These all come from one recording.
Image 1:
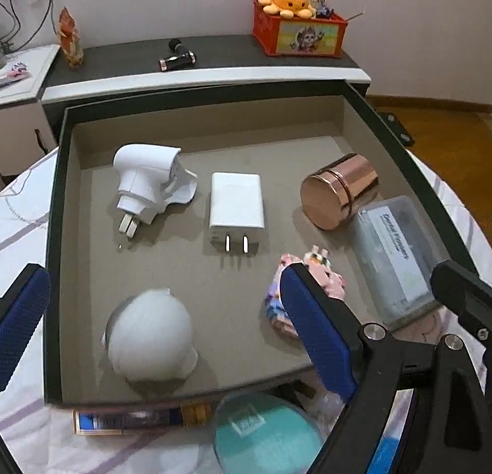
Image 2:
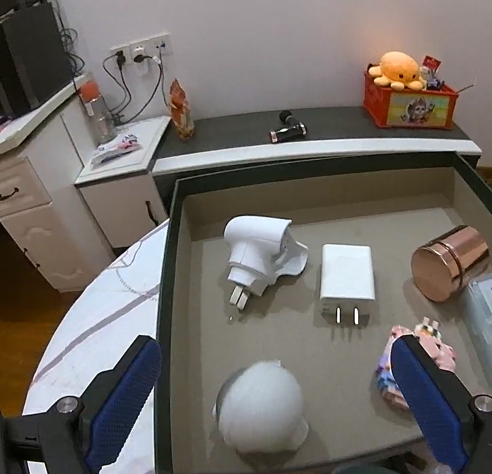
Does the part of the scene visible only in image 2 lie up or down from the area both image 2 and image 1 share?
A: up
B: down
A
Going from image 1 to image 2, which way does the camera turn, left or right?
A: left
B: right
A
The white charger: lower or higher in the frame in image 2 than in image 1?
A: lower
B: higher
A
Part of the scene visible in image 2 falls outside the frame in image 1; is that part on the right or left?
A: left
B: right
A
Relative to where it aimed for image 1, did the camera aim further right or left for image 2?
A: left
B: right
A
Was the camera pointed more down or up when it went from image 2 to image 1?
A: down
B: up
A
